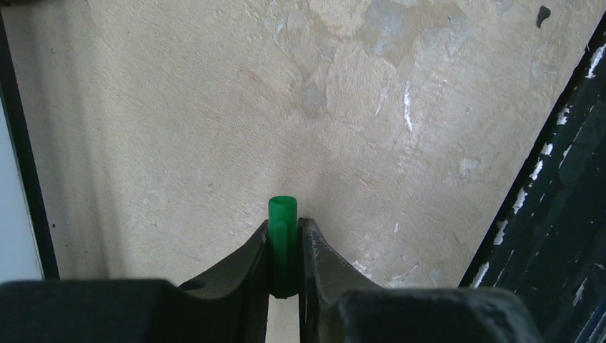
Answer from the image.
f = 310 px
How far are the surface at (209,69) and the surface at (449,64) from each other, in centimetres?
Roughly 11.0 centimeters.
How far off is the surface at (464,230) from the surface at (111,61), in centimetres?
Roughly 18.7 centimeters.
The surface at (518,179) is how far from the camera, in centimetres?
Roughly 14.5 centimeters.
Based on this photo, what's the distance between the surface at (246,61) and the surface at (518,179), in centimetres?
Roughly 14.0 centimeters.
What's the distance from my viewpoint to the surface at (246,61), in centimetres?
Roughly 14.0 centimeters.
